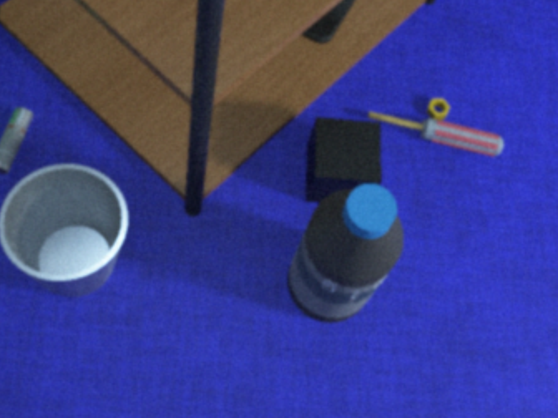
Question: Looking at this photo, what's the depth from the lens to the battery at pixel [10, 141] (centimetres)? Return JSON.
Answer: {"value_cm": 63.3}

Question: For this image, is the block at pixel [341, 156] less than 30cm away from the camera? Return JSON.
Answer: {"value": false}

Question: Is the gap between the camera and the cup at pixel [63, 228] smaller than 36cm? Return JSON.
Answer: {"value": false}

